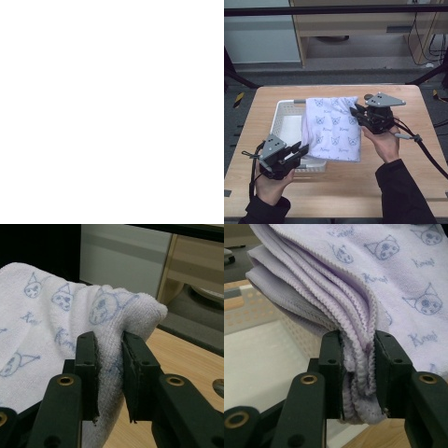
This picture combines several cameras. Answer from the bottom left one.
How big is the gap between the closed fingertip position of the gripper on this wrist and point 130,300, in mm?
30

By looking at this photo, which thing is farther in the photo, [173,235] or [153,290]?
[153,290]

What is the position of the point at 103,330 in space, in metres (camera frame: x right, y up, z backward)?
(-0.004, 0.002, -0.096)

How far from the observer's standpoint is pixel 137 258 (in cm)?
141.2

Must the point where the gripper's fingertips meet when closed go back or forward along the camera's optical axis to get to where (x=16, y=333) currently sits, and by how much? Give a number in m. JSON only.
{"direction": "forward", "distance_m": 0.024}

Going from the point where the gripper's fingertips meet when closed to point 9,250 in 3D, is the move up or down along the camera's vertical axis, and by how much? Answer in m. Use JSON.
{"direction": "up", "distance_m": 0.475}

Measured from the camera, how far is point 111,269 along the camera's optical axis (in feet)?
5.097

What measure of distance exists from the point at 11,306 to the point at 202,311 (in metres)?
1.761

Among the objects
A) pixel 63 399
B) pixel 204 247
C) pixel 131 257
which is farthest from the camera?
pixel 131 257

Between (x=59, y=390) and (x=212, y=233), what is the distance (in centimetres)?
110.6

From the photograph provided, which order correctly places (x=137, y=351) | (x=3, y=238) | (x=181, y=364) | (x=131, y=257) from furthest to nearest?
(x=131, y=257)
(x=3, y=238)
(x=181, y=364)
(x=137, y=351)

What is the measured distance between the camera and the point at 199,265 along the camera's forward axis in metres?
1.283

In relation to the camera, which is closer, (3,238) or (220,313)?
(3,238)

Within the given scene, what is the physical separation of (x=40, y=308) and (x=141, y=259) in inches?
53.91

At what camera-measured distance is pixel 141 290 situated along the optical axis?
1.533 metres

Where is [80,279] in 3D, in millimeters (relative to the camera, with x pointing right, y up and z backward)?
(-277, 496, -1761)

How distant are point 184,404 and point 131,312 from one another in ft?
0.161

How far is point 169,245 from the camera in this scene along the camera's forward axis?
1.280 metres

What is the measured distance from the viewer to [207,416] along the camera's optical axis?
56mm

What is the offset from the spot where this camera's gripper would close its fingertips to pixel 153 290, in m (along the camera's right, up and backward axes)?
(0.295, 0.330, -1.376)

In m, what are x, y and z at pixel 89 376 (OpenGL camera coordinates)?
(-0.009, -0.015, -0.075)

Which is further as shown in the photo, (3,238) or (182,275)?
(182,275)

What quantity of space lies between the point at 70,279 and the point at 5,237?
568 mm

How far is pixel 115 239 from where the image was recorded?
1411 millimetres

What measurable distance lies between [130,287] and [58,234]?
24.87 inches

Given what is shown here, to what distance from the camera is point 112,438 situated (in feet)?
0.990

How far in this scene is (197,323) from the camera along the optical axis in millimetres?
1579
